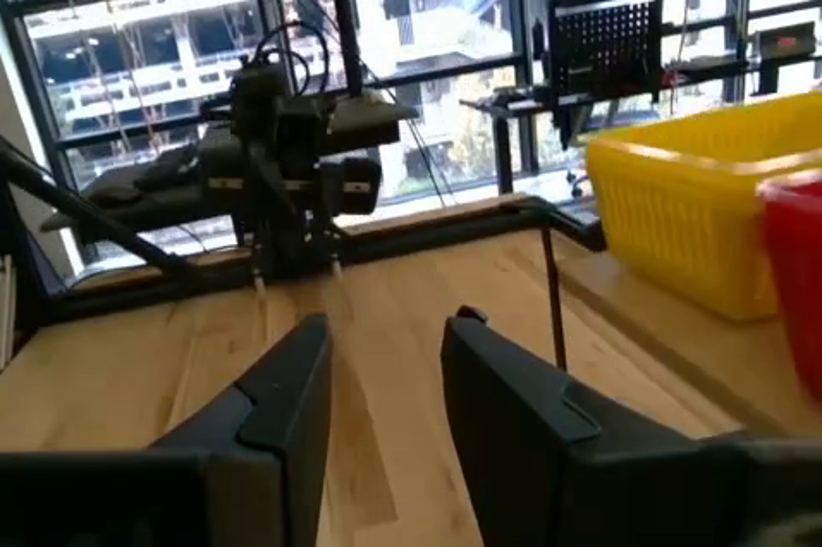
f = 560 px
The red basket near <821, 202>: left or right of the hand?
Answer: right
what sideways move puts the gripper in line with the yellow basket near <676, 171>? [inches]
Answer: 5.4 in to the right
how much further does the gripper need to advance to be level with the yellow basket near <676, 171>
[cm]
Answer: 14.2 cm
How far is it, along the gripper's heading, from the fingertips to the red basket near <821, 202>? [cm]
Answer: 6.7 cm
